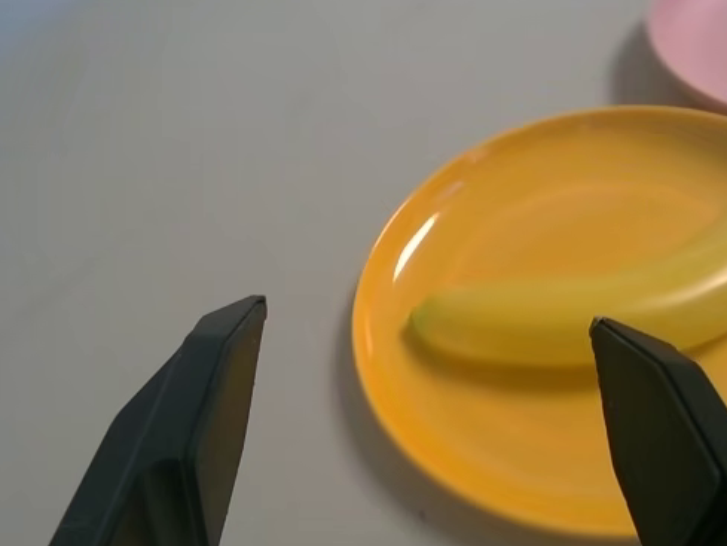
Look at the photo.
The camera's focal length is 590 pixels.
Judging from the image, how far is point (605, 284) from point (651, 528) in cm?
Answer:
12.9 centimeters
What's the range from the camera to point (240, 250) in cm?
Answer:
35.0 centimeters
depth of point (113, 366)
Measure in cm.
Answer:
33.5 centimeters
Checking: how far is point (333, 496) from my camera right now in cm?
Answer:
22.9 centimeters
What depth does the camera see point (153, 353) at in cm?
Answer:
32.7 centimeters
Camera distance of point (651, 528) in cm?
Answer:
9.4 centimeters
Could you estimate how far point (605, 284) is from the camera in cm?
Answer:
21.1 centimeters
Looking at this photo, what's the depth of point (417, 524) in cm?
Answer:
20.9 centimeters
